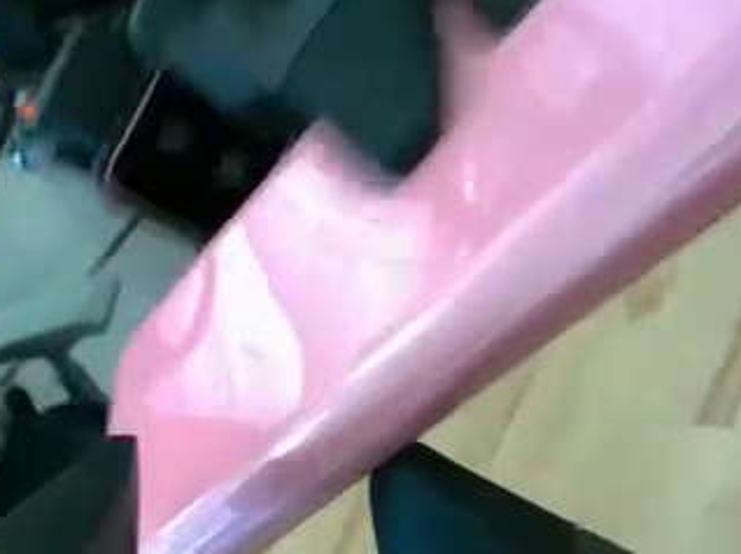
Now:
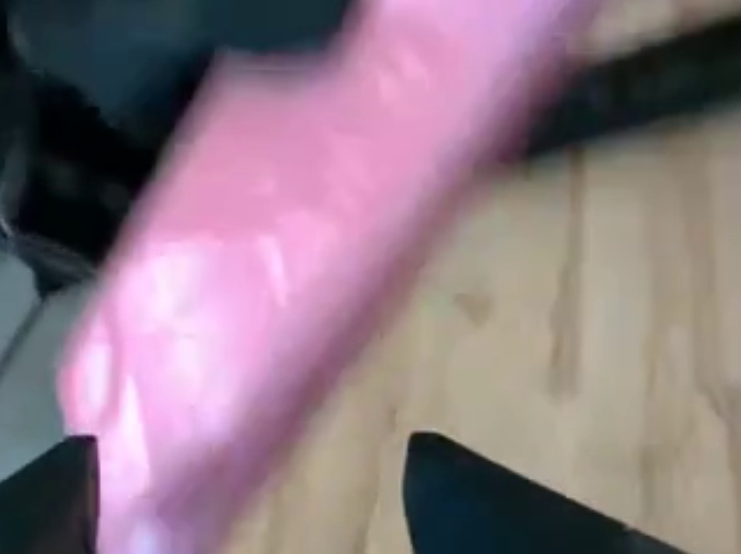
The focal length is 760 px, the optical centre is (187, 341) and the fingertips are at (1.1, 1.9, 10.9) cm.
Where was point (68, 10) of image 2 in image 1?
[190, 7]
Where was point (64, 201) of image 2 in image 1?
[170, 160]
